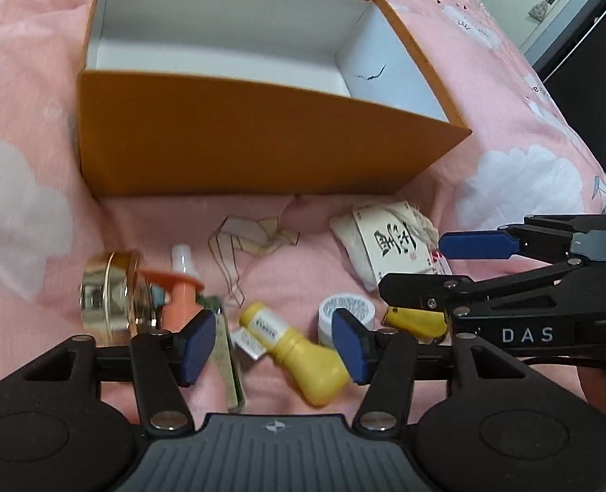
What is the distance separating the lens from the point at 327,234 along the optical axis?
30.5 centimetres

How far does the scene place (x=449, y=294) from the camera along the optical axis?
14.7cm

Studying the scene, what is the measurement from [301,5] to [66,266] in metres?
0.35

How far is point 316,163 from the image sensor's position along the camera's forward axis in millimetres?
258

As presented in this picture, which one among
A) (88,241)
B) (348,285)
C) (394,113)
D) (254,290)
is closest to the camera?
(88,241)

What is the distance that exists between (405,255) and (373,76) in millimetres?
207

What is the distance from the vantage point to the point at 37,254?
0.484 ft

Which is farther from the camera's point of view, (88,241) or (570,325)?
(88,241)

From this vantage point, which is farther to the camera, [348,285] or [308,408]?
[348,285]

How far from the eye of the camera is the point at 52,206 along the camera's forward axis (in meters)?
0.16

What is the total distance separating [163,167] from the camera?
0.685 feet

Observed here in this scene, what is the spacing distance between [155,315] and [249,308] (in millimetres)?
66

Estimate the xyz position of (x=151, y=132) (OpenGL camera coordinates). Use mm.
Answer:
(-83, 63, -177)

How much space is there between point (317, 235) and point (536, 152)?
24.6 cm

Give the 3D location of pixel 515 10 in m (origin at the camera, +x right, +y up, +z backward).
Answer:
(1.425, 1.489, -1.618)

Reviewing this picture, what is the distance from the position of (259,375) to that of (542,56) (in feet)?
7.83

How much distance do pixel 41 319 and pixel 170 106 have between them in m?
0.13

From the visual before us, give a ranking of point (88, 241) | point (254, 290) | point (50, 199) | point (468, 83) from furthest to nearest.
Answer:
1. point (468, 83)
2. point (254, 290)
3. point (88, 241)
4. point (50, 199)

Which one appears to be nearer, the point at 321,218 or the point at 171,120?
the point at 171,120

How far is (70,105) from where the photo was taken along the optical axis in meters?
0.18

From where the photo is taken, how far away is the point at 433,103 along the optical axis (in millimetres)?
301

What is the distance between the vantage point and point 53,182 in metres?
0.16

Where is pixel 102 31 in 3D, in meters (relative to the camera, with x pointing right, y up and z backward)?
(-0.201, 0.219, -0.271)
